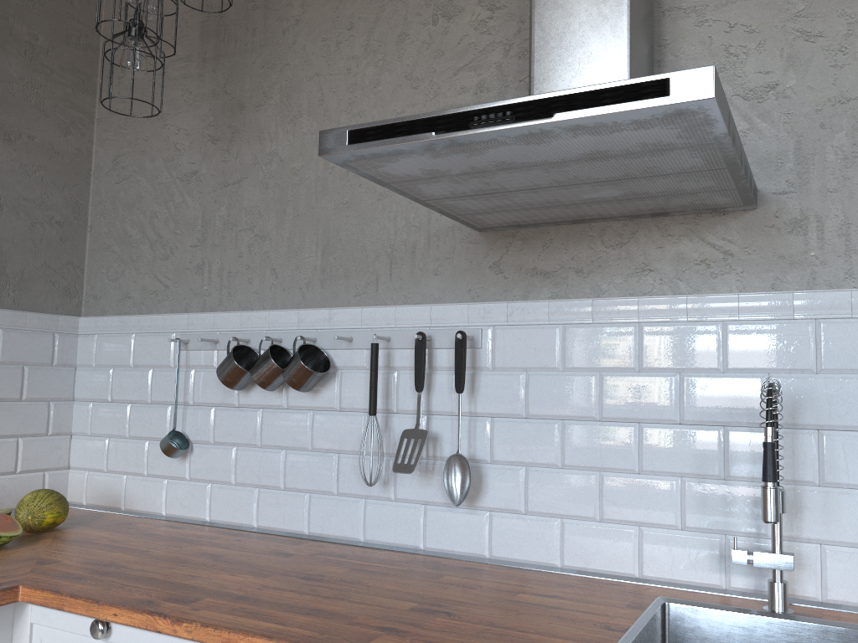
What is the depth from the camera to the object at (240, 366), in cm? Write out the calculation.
Opposite edges: (247, 340), (227, 387)
Actual size across the line of sight ≈ 15.4 cm
Apparent size = √((247 - 227)² + (387 - 340)²) = 51 px
Focal length ≈ 740 px
Distance from the camera = focal length · actual size / apparent size = 740 · 15.4 / 51 = 223.5 cm
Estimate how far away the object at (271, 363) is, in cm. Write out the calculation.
Opposite edges: (278, 340), (262, 388)
Actual size across the line of sight ≈ 14.9 cm
Apparent size = √((278 - 262)² + (388 - 340)²) = 51 px
Distance from the camera = focal length · actual size / apparent size = 740 · 14.9 / 51 = 216.2 cm
